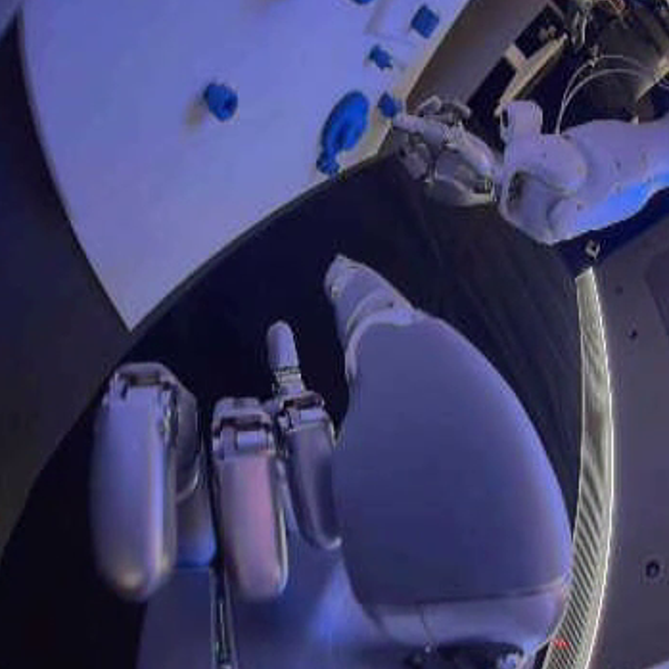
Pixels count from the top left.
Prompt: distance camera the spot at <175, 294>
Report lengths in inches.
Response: 8.4 inches

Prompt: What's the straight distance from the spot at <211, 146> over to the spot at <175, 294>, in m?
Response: 0.120 metres

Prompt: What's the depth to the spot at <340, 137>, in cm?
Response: 23.5 centimetres

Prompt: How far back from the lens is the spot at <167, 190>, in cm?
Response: 12.8 centimetres

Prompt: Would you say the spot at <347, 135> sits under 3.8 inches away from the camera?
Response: nope

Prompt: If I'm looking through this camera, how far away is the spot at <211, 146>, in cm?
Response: 13.5 centimetres

